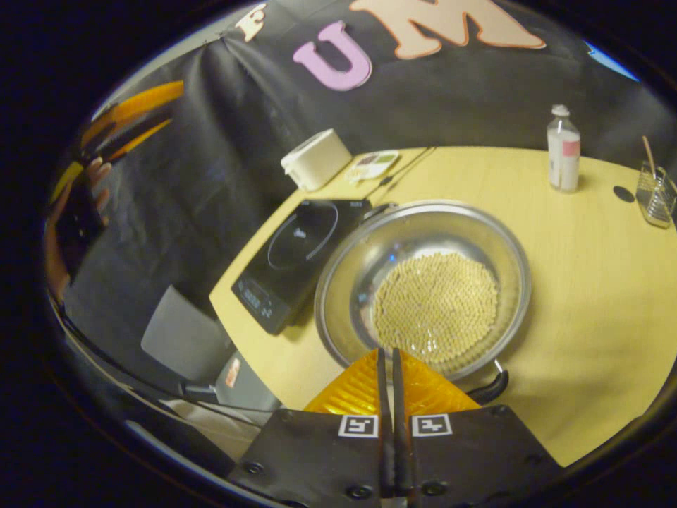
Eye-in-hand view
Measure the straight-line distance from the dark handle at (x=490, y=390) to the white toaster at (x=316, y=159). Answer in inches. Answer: Around 28.2 inches.
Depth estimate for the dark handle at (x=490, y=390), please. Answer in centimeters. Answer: Around 14.7 centimeters.
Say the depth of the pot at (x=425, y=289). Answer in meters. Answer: Around 0.271 meters.
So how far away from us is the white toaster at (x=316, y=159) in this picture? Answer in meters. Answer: Around 0.634 meters.
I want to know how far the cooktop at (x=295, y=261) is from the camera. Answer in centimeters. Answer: Around 38.2 centimeters.
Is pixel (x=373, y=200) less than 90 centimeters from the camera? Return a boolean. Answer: True
